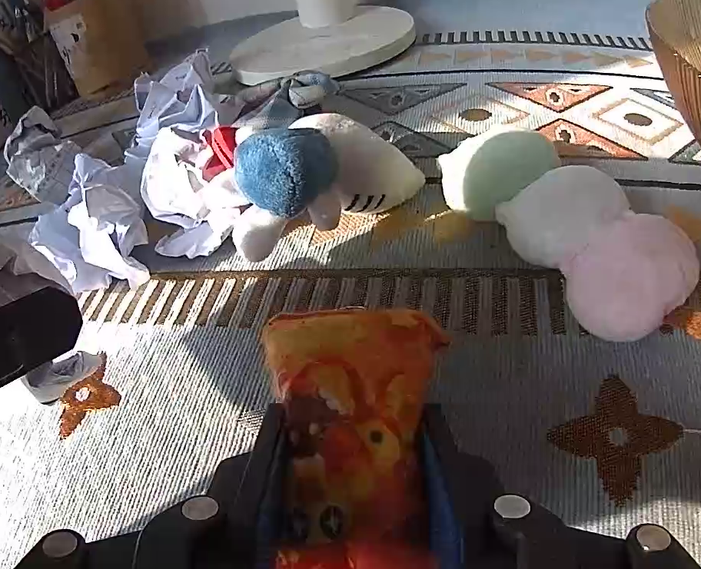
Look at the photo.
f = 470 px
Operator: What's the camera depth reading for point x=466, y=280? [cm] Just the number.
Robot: 17.5
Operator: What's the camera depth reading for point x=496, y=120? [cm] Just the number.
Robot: 24.7
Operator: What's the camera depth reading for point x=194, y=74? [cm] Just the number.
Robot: 31.3
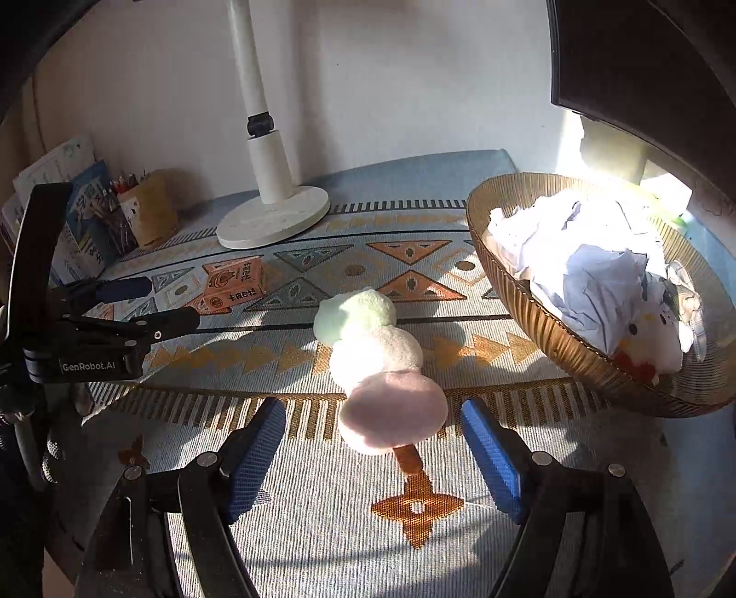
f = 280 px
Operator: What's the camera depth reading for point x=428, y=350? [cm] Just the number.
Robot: 18.5
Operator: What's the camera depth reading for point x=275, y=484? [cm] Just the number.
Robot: 13.2
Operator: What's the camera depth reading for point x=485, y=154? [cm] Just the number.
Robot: 34.2
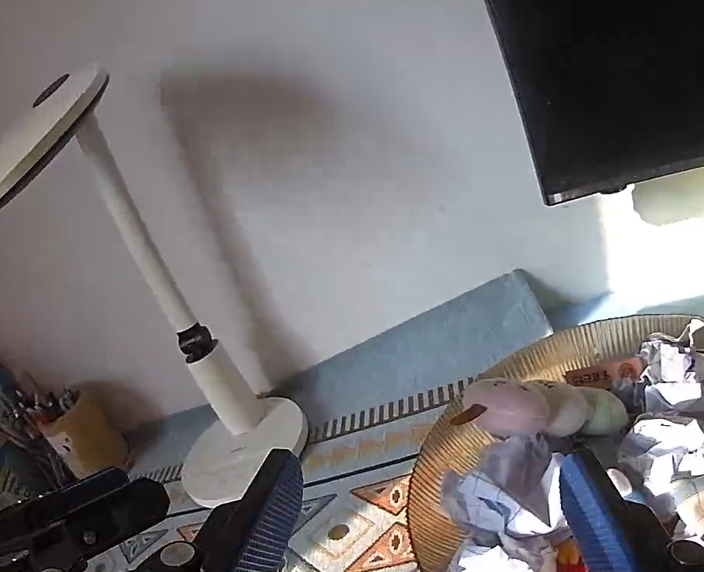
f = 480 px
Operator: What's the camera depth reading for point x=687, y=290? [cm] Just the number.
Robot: 43.5
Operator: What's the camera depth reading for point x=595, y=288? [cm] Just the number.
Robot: 49.0
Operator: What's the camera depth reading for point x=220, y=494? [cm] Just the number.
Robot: 42.8
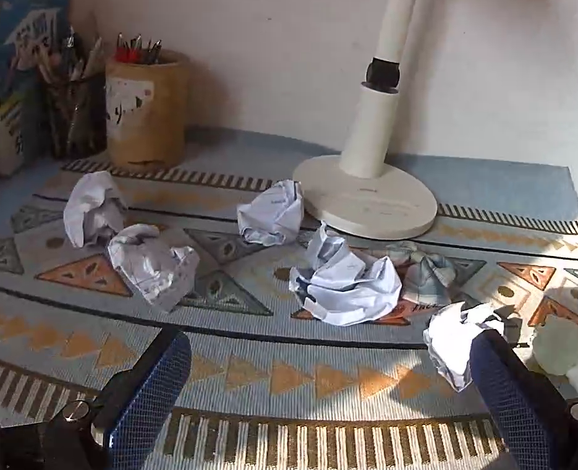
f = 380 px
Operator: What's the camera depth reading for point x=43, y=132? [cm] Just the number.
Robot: 38.7
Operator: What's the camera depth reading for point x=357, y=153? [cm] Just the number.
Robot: 39.9
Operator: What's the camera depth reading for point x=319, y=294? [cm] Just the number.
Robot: 23.1
